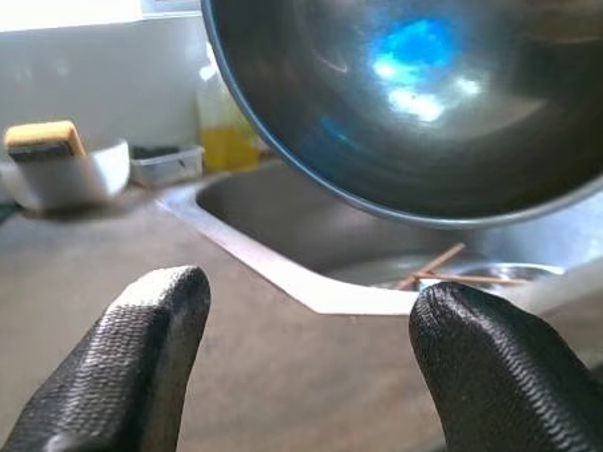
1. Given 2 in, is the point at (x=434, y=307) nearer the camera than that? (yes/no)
No.
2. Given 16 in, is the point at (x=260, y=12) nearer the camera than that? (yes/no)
Yes.
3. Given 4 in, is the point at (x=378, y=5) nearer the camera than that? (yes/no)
No.
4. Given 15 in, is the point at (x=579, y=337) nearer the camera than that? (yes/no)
Yes.
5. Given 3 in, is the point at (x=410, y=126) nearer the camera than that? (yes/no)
No.
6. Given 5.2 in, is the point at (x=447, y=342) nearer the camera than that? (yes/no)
Yes.
